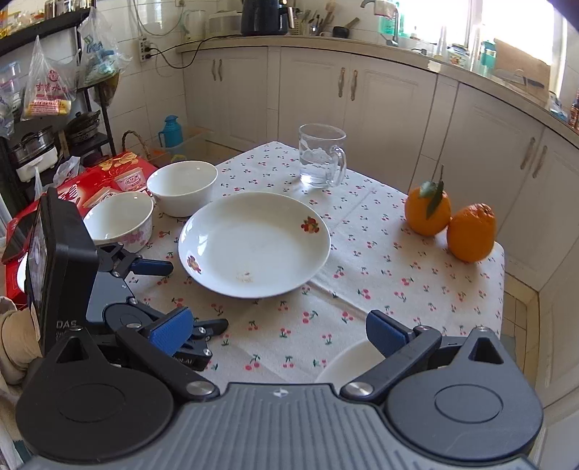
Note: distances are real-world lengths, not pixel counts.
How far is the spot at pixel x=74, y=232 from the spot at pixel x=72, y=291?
3.4 cm

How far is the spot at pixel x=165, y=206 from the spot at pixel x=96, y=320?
24.1 cm

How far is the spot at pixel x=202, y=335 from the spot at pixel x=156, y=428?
17.1 cm

